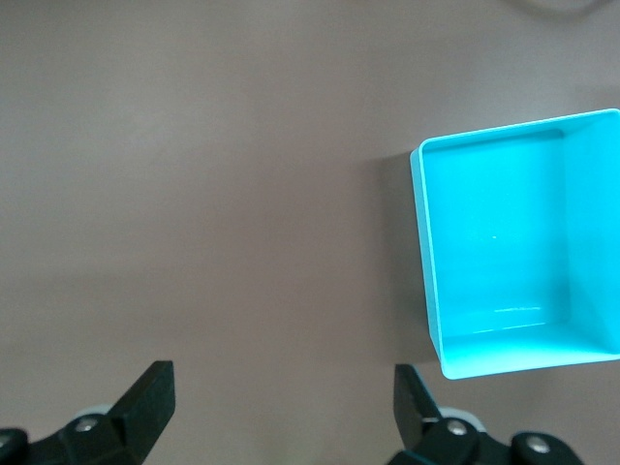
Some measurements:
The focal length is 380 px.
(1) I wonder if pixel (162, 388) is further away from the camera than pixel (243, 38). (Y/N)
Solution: N.
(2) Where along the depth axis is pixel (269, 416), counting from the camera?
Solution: Roughly 630 mm.
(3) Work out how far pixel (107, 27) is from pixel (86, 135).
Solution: Roughly 156 mm.
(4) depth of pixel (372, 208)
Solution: Roughly 564 mm.
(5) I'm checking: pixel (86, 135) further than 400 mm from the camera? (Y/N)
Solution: Y.
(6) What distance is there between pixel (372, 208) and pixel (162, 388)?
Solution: Roughly 460 mm.
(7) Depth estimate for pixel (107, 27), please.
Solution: Roughly 530 mm.
